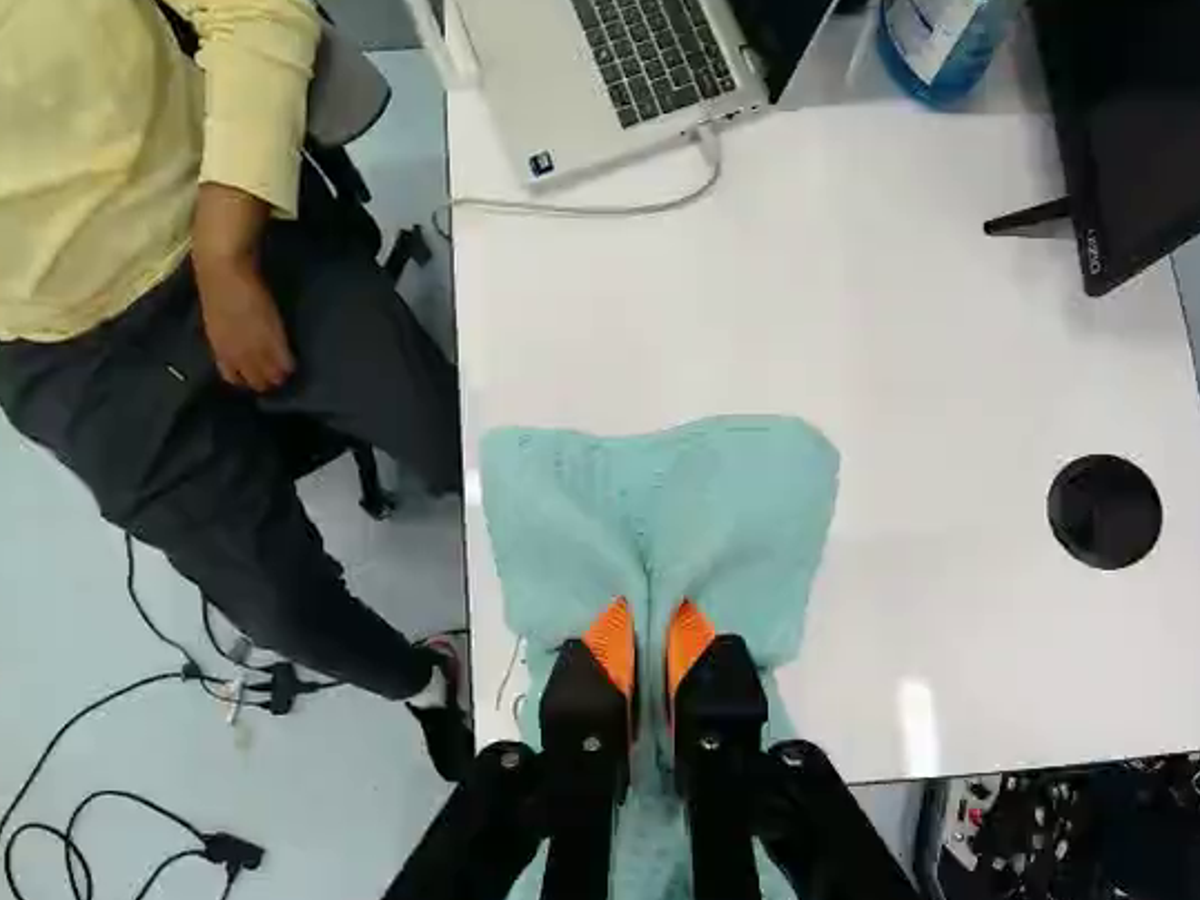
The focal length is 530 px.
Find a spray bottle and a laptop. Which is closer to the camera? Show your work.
Spray bottle: pixel (942, 23), depth ≈ 38.7 cm
Laptop: pixel (637, 50), depth ≈ 44.7 cm
Compare the depths: 38.7 < 44.7
Closer: spray bottle
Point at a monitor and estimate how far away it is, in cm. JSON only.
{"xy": [1196, 103], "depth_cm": 29.2}
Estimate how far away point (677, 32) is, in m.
0.449
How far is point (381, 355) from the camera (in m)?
0.626
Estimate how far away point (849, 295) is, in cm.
43.2
